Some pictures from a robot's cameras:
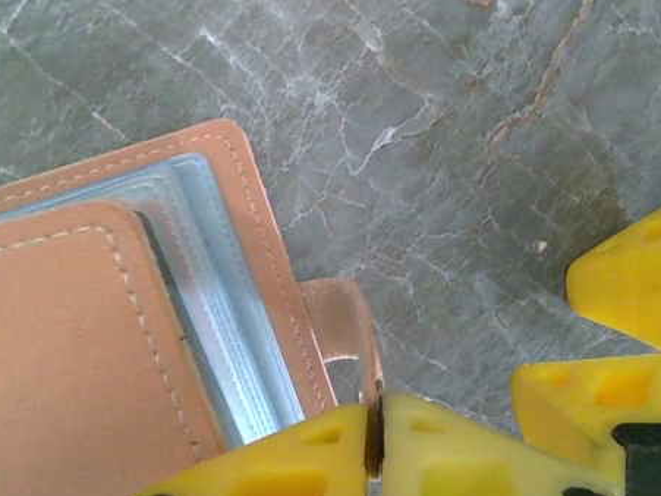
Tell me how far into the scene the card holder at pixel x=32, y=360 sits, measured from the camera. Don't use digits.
ten centimetres
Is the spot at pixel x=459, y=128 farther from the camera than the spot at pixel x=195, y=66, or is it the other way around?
the spot at pixel x=459, y=128
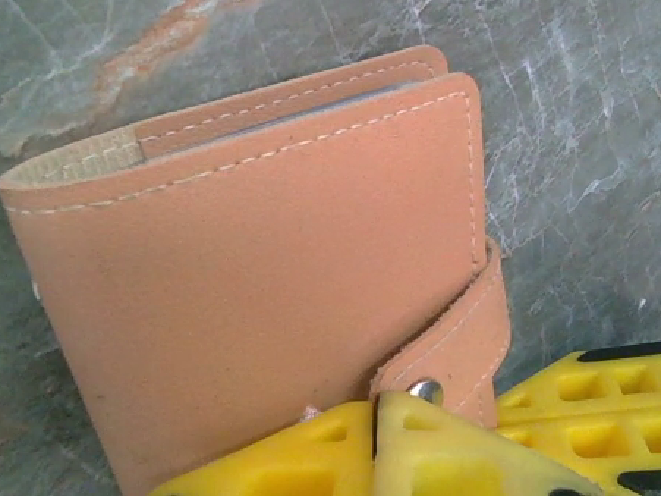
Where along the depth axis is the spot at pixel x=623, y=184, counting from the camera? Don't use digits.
sixteen centimetres
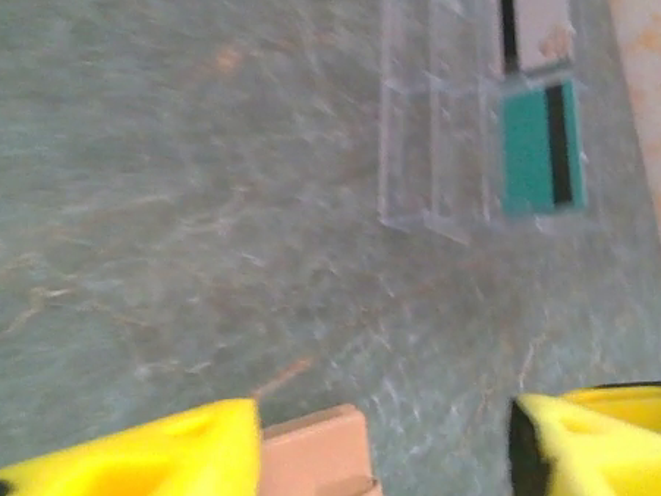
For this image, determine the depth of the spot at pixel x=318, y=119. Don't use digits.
thirty-five centimetres
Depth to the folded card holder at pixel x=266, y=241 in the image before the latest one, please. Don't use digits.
eight centimetres
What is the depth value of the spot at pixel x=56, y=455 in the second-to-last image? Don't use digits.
ten centimetres
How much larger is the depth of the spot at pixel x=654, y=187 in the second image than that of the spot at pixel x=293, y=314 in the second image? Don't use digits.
nine centimetres
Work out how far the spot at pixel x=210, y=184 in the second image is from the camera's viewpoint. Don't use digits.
seven centimetres
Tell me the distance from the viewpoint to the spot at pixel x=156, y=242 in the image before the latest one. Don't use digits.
seven centimetres
